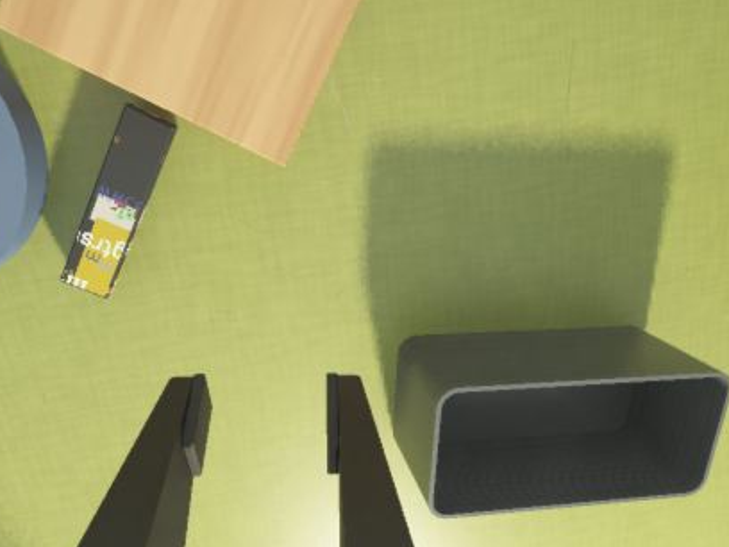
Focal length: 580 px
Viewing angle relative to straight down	19°
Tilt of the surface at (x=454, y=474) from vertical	0°
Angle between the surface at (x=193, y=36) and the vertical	90°
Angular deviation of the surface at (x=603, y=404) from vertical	90°
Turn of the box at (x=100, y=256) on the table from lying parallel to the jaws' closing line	63°
